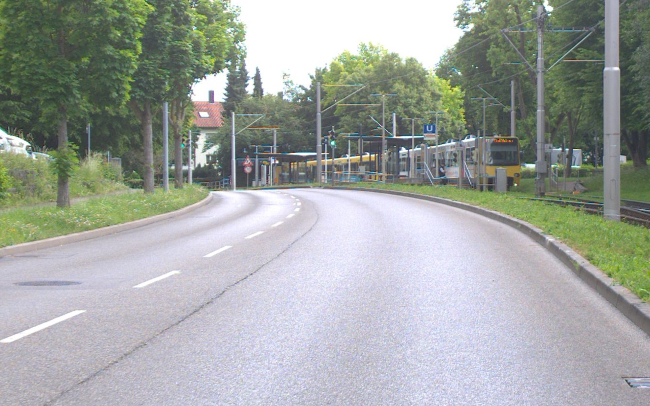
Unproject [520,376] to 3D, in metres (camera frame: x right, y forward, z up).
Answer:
(1.35, 11.63, -1.20)

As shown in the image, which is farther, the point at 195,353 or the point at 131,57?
the point at 131,57

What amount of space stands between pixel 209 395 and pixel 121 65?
26.5 meters

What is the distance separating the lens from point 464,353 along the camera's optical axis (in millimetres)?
13050

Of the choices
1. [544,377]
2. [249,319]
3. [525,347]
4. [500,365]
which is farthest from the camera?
[249,319]

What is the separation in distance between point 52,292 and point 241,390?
8665 millimetres

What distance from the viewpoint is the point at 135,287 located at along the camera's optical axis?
66.1 ft

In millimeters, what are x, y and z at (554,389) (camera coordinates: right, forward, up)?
(1520, 11108, -1228)

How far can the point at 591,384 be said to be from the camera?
11.3 meters

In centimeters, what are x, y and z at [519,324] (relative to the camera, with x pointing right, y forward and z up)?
(177, 1529, -110)

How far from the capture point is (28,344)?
1382cm

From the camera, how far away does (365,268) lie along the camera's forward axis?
76.1 feet

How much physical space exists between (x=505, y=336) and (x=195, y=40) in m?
37.0

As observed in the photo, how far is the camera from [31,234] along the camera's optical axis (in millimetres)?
28938

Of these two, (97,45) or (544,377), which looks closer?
(544,377)

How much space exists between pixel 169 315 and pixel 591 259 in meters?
7.47

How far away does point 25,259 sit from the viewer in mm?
26085

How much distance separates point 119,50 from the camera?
35.8m

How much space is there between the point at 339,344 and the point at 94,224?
70.0 ft

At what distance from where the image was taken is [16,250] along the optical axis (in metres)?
27.0

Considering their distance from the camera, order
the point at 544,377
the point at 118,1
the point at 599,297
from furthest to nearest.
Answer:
the point at 118,1, the point at 599,297, the point at 544,377

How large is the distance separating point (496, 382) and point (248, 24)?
182ft

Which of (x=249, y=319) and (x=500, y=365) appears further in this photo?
(x=249, y=319)
